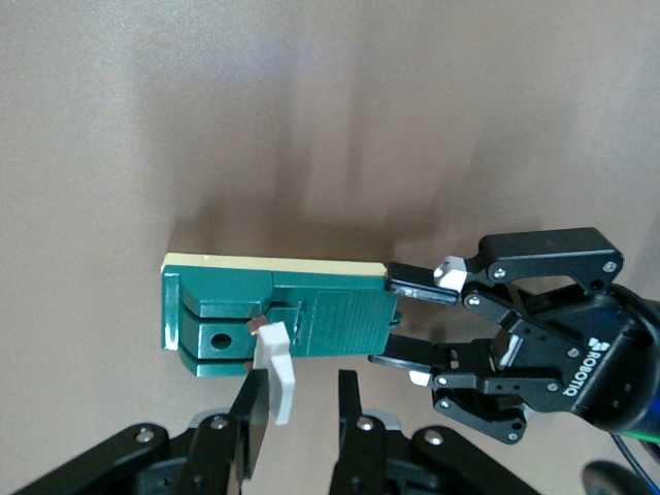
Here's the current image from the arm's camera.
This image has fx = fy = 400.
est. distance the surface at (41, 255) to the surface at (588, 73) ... 12 inches.
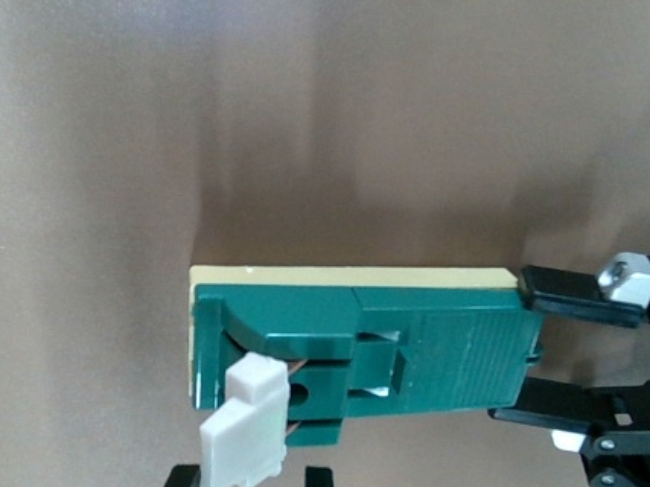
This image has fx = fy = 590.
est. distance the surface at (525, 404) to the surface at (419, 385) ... 2 inches.
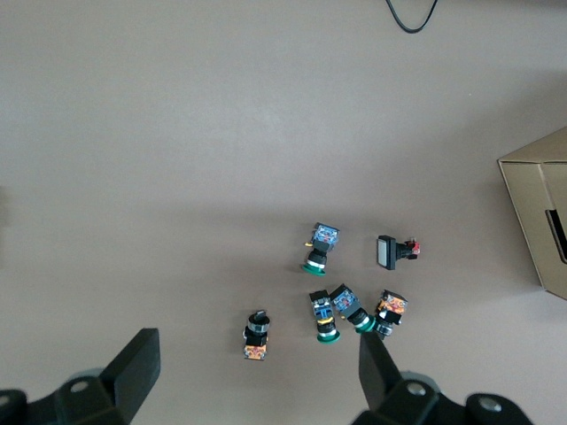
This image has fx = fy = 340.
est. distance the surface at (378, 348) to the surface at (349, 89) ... 18 inches.
